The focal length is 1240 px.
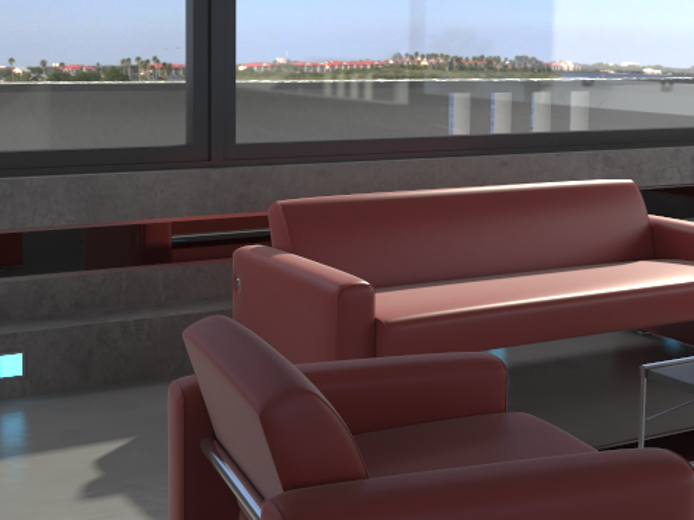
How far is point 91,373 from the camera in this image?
593 centimetres

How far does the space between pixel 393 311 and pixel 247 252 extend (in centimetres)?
89

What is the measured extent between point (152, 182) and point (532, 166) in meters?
2.41

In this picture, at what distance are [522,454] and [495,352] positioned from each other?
3190mm

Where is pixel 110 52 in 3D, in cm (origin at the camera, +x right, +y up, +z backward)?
(-119, 104, -619)

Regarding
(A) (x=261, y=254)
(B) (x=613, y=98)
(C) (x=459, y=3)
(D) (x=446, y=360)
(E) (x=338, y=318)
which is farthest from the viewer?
(B) (x=613, y=98)

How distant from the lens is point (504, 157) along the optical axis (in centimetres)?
733

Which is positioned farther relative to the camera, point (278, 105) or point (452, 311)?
point (278, 105)

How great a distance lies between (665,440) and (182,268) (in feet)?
8.44

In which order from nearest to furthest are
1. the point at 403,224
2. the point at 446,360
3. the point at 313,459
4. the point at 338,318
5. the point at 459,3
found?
the point at 313,459 → the point at 446,360 → the point at 338,318 → the point at 403,224 → the point at 459,3

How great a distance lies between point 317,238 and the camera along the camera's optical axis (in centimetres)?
581

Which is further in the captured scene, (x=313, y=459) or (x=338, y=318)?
(x=338, y=318)

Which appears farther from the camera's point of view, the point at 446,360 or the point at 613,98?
the point at 613,98

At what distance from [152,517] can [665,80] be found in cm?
506

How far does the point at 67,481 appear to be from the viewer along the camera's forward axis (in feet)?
15.5

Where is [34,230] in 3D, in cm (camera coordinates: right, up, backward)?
(-150, 14, -600)

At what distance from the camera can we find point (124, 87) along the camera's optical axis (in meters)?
6.25

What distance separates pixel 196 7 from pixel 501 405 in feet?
10.7

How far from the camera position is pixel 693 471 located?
297 cm

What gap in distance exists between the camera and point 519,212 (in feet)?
21.0

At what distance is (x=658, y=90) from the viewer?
26.4ft

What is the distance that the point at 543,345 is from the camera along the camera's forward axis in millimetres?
6788

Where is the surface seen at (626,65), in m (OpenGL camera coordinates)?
(1.79, 1.25, -7.88)
